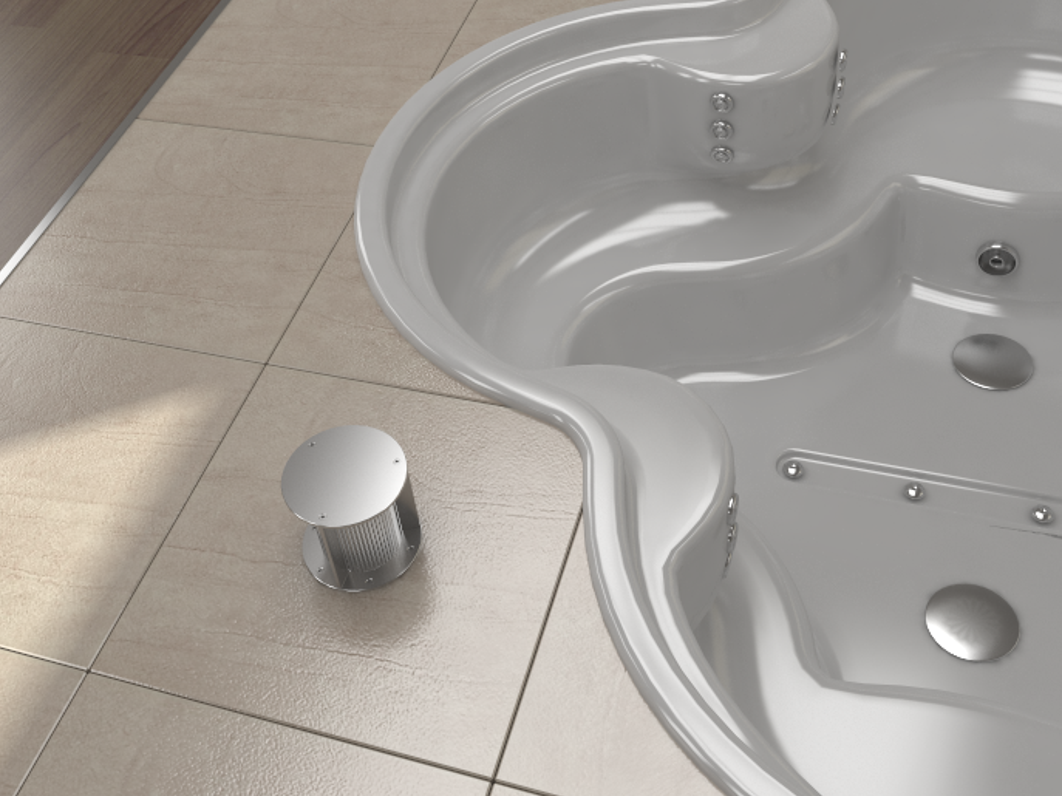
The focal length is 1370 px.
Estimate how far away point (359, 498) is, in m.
1.583
